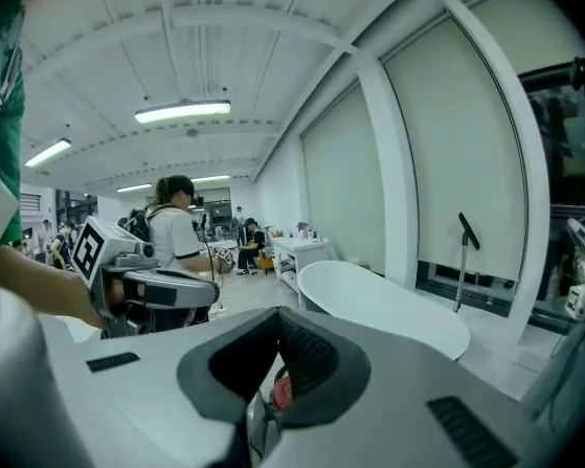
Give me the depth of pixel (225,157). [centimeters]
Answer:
Roughly 376.1 centimeters.
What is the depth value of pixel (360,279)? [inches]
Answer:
Somewhere near 53.1 inches.
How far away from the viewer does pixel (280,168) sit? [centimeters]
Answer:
About 323.7 centimeters.
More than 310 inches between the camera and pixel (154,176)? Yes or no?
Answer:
no
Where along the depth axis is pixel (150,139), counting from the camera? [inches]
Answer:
Around 69.9 inches.
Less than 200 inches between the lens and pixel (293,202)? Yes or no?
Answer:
yes
